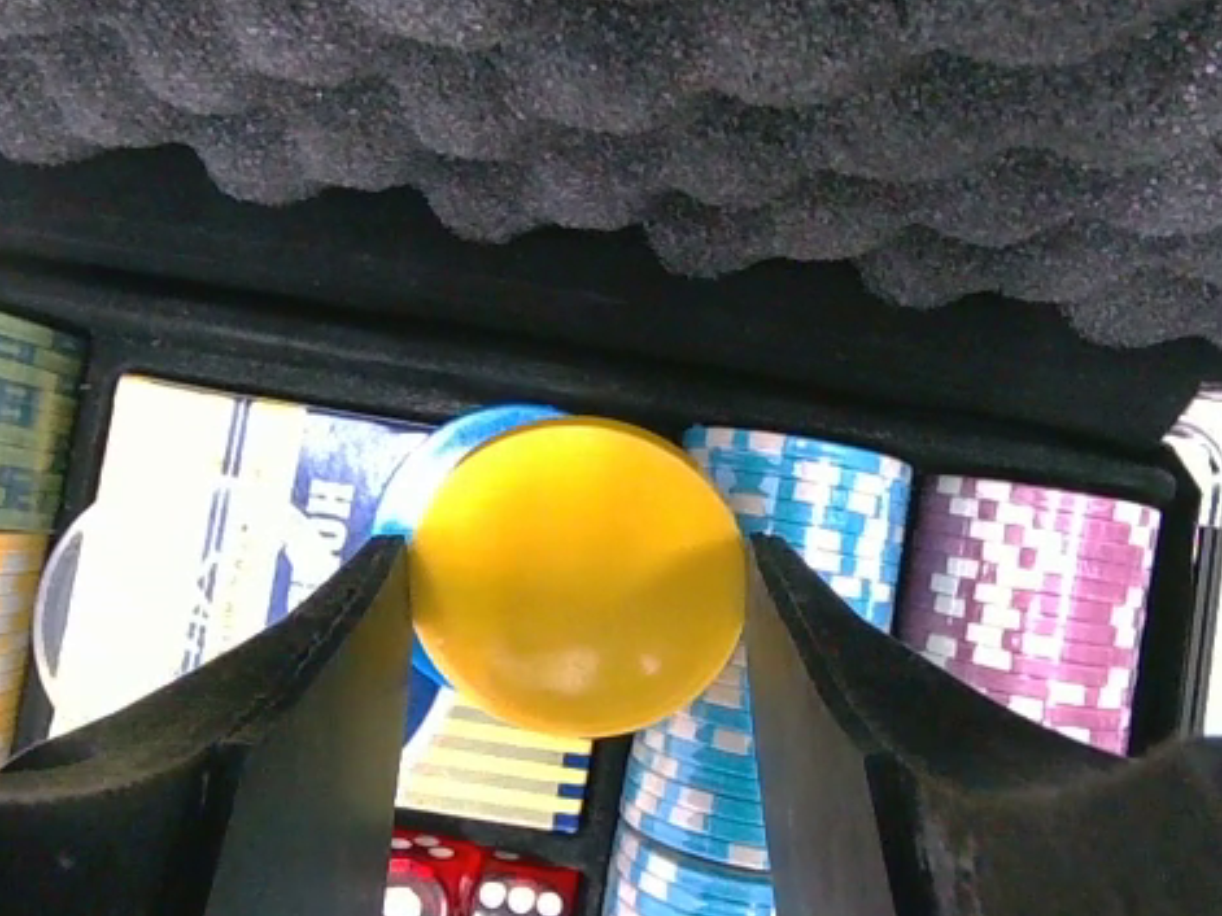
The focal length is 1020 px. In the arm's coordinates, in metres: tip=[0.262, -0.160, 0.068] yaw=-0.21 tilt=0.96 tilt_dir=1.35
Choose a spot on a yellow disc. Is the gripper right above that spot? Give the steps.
Yellow disc: at (577, 556)
Spot straight below the gripper: (585, 565)
Error right in the image ≈ -0.001 m
Error up in the image ≈ 0.002 m
Image right, in the arm's axes = (cos(yaw), sin(yaw)) = (cos(-0.21), sin(-0.21)) = (0.978, -0.208)
Image up, in the arm's axes = (-sin(yaw), cos(yaw)) = (0.208, 0.978)
Move = error right × image right + error up × image up = -0.001 × (0.978, -0.208) + 0.002 × (0.208, 0.978) = (-0.001, 0.002) m
Target = tip + move = (0.262, -0.160) + (-0.001, 0.002) = (0.261, -0.158) m
Distance to move = √((-0.001)² + 0.002²) = 0.002 m
Lined up (within 0.02 m)? 0.002 < 0.02, so yes
